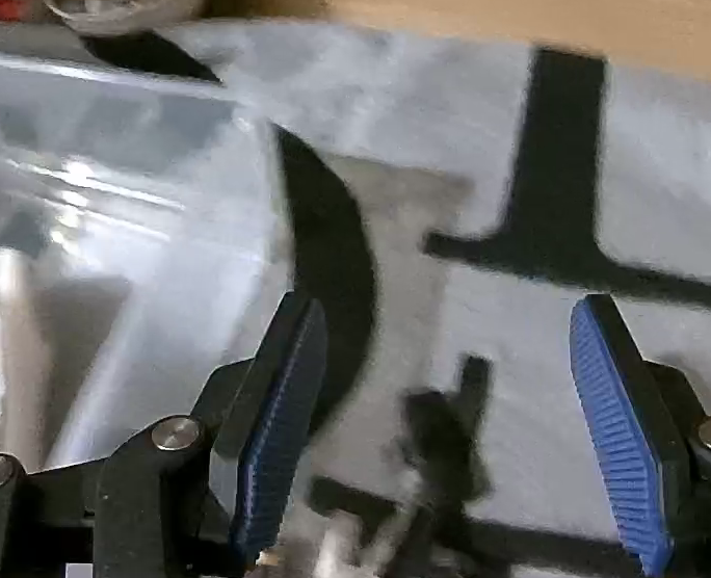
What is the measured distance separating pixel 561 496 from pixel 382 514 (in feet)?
0.20

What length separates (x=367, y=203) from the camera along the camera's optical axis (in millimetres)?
281

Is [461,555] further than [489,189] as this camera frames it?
No

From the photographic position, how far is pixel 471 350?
9.39 inches

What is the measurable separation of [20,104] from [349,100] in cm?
16.3

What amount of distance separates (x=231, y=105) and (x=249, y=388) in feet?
0.48

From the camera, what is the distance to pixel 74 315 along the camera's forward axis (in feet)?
0.84

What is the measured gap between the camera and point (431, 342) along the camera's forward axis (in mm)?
242

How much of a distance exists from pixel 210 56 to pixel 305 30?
0.187 ft

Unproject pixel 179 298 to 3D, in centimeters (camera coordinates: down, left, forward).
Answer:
(0.6, 7.2, 25.8)

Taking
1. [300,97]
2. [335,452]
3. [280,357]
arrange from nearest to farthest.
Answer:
[280,357] → [335,452] → [300,97]

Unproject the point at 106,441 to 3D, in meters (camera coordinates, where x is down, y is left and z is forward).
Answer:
(0.044, 0.068, 0.163)

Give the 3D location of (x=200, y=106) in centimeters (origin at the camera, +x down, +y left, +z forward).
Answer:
(-6.3, 5.6, 21.8)

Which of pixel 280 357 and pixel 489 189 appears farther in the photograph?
pixel 489 189

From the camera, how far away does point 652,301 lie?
0.790ft

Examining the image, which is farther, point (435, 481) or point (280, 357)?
point (435, 481)

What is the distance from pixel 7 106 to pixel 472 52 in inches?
9.50

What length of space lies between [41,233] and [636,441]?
278 millimetres

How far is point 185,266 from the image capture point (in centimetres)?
26.7

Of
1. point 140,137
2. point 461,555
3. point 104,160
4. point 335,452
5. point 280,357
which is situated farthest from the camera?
point 104,160

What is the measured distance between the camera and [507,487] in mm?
208

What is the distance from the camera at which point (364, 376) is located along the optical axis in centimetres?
23.6

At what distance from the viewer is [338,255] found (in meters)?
0.27
